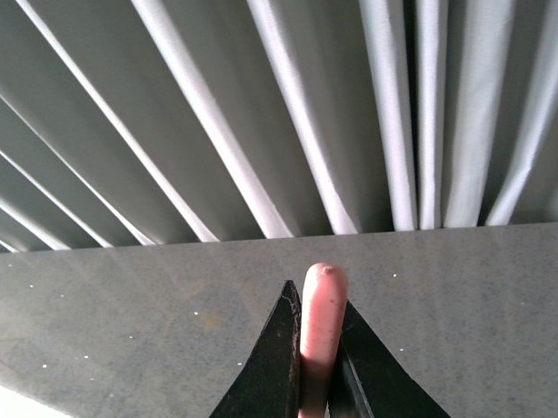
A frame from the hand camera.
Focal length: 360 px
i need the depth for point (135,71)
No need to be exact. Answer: 20 inches
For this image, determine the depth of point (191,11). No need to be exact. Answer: 16 inches
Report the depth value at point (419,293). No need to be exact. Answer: 19 inches
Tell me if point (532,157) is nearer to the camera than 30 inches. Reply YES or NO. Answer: YES
